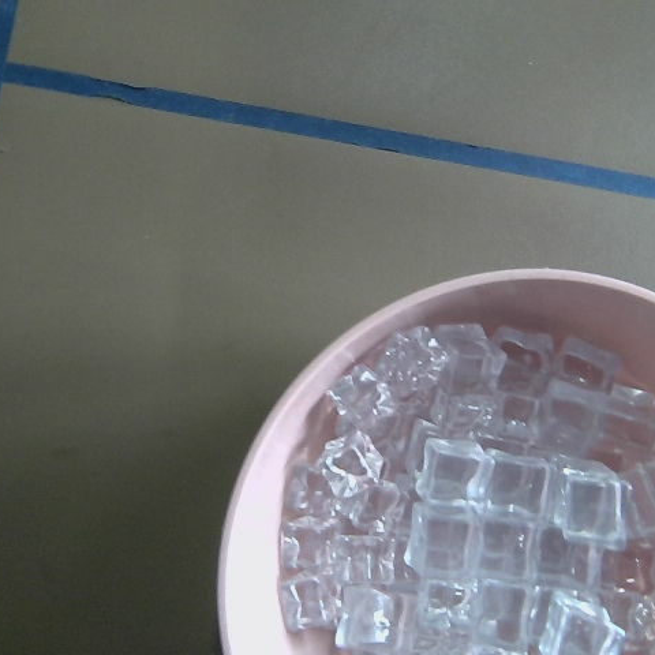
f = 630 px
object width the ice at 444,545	2.6cm
